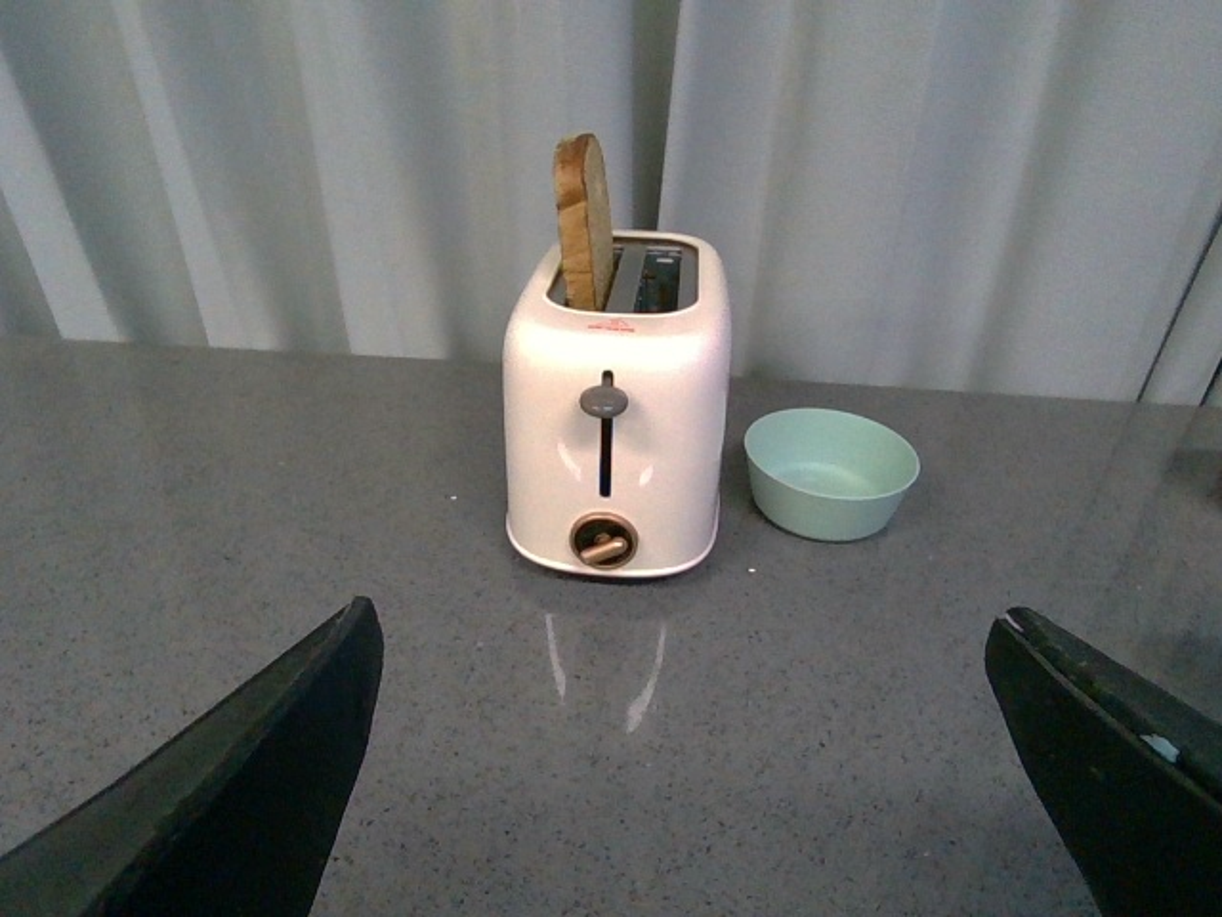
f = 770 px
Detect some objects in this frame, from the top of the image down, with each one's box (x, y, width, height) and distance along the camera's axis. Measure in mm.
1. bread slice: [554, 134, 59, 177]; 422 mm
2. white toaster: [504, 231, 227, 348]; 395 mm
3. light green bowl: [745, 409, 175, 134]; 584 mm

